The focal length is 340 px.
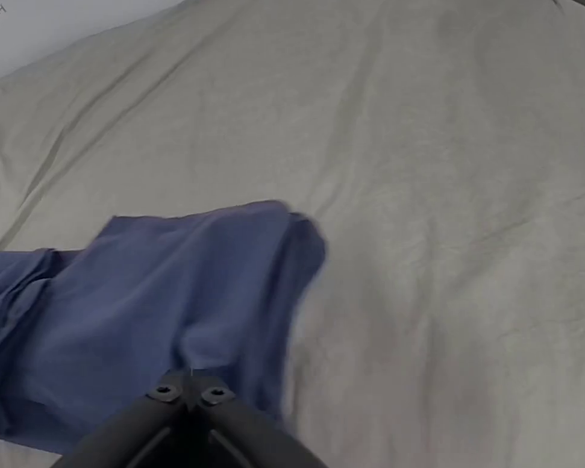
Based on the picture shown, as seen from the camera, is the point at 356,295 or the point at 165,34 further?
the point at 165,34

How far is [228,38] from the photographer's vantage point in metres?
0.52

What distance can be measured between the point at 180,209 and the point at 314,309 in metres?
0.15

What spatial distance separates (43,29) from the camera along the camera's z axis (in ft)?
2.77

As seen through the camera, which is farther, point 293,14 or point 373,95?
point 293,14

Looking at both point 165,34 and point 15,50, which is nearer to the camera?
point 165,34

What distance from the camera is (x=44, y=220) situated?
0.964 ft

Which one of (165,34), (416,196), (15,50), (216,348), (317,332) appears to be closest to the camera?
(216,348)

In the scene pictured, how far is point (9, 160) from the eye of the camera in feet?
1.27

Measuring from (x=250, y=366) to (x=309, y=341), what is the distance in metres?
0.07

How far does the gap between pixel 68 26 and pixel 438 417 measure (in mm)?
1367

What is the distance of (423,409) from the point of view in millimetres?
168

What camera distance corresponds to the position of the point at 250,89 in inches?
15.21

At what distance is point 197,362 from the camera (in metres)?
0.14

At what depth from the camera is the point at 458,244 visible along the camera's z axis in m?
0.23

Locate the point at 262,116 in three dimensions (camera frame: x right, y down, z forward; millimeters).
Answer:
(-27, -123, 346)

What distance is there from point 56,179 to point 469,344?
0.43 meters

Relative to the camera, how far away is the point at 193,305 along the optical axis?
0.15 m

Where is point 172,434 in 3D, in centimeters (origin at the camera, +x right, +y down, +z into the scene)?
(-2.6, 5.0, 7.1)

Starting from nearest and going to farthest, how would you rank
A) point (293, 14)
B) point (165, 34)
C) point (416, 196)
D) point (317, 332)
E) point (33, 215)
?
point (317, 332) → point (416, 196) → point (33, 215) → point (293, 14) → point (165, 34)

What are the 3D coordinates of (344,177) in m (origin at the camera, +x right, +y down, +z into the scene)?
(0.043, -0.045, 0.279)

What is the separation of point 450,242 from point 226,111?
26.8 cm

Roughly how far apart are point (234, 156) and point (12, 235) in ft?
0.86
